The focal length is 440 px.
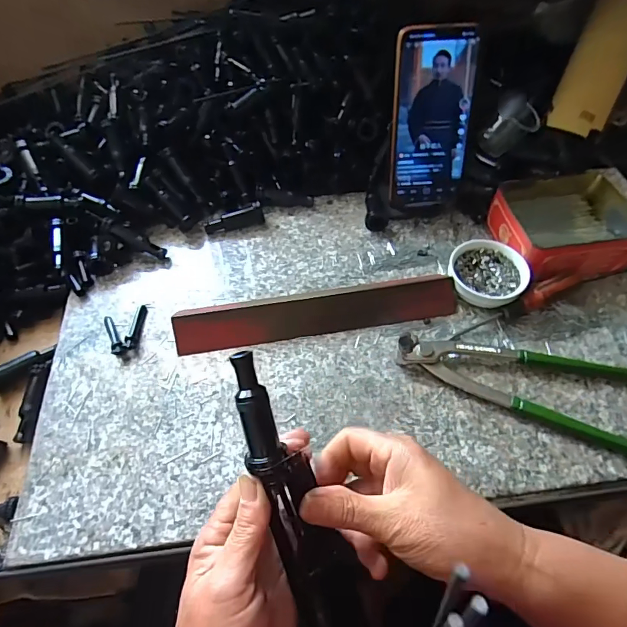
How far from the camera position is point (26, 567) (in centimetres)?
30.4

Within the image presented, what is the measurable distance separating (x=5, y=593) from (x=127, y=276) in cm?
51.4

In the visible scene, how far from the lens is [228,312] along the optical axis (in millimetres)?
410

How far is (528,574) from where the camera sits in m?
0.229

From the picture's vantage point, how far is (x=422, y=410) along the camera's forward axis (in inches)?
14.30

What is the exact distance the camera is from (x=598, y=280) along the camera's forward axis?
0.446m

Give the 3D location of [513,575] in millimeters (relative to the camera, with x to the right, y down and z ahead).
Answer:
(105, 138, 229)

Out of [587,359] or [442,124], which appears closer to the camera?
[587,359]

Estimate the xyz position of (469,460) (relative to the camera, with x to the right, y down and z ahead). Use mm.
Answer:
(121, 114, 339)

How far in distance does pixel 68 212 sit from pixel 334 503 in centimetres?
40.0

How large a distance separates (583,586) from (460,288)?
249 mm

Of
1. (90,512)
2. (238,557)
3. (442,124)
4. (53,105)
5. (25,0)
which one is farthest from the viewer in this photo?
(25,0)

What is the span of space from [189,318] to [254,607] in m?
0.246

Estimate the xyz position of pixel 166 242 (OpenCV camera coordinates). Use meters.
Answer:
(-0.163, -0.078, 0.484)

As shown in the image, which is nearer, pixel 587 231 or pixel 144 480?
pixel 144 480

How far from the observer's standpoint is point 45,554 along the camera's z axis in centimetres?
30.7

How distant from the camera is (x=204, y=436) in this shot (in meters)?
0.354

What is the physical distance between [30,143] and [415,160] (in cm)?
42.2

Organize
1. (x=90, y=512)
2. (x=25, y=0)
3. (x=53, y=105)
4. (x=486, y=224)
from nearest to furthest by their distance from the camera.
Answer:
(x=90, y=512)
(x=486, y=224)
(x=53, y=105)
(x=25, y=0)

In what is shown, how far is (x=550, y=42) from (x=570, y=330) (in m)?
0.398

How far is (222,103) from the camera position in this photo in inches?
20.29

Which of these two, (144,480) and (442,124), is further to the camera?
(442,124)

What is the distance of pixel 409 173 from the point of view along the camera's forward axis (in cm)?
46.1
